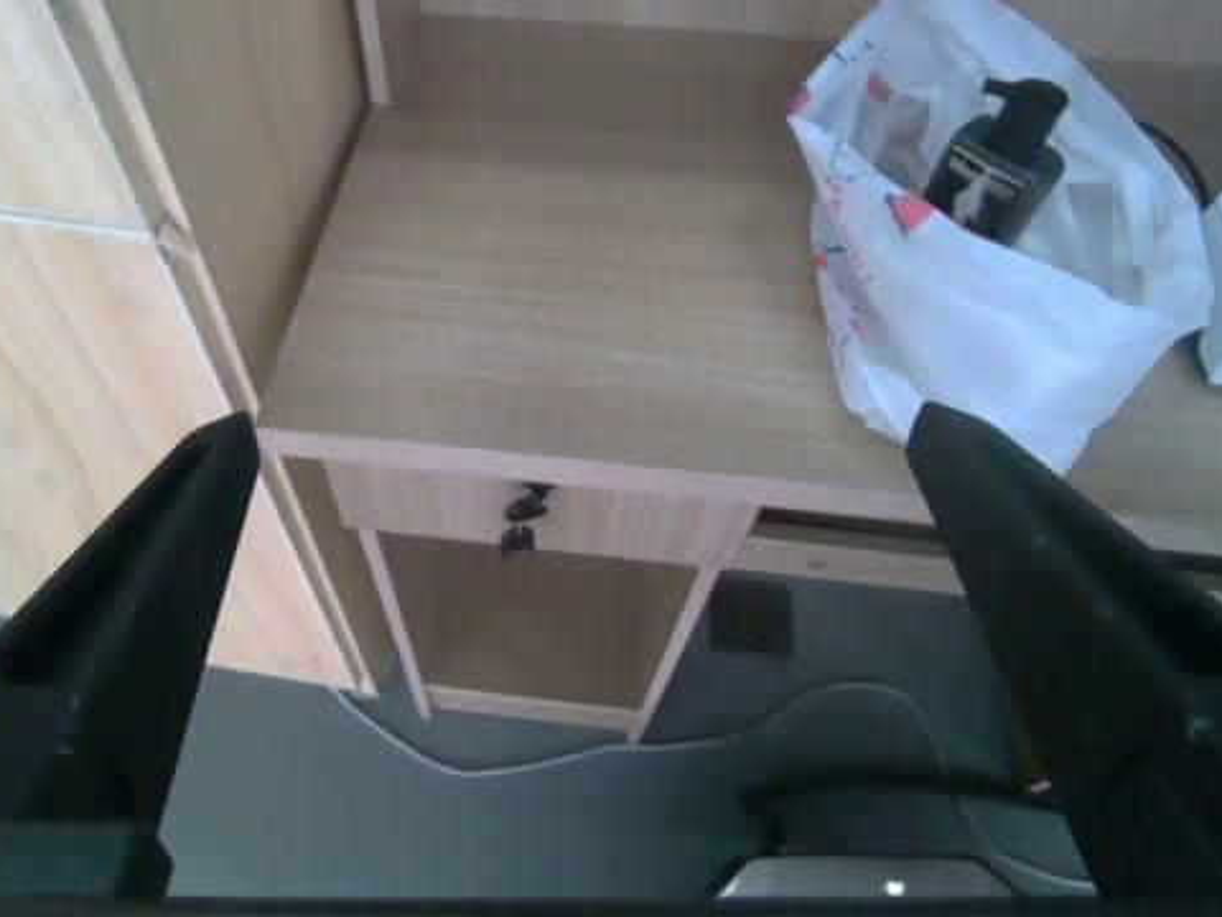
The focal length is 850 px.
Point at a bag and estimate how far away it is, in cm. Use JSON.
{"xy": [1019, 332], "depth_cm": 43.1}
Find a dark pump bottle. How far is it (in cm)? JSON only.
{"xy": [996, 174], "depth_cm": 51.1}
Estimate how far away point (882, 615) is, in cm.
121.7
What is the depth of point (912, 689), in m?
1.153
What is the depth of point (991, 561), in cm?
11.0
